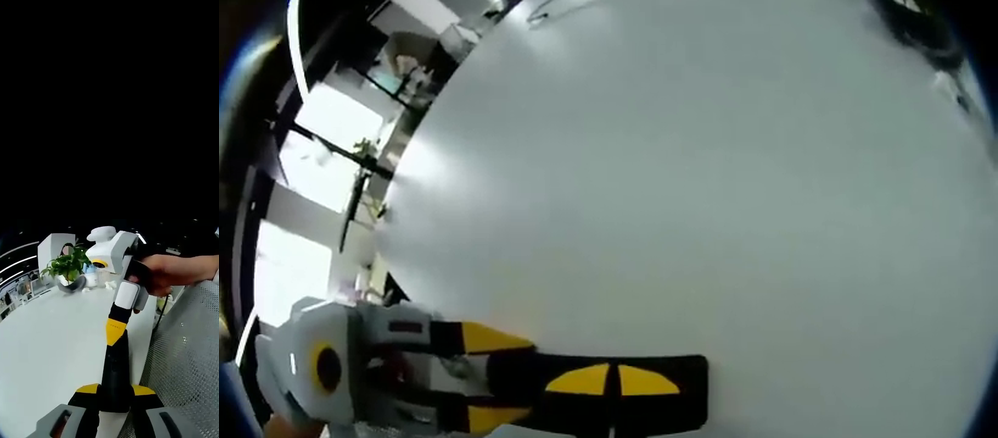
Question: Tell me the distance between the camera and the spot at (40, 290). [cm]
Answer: 197.2

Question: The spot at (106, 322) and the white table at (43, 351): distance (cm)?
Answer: 17.0

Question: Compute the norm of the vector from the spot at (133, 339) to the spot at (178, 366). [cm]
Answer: 10.6

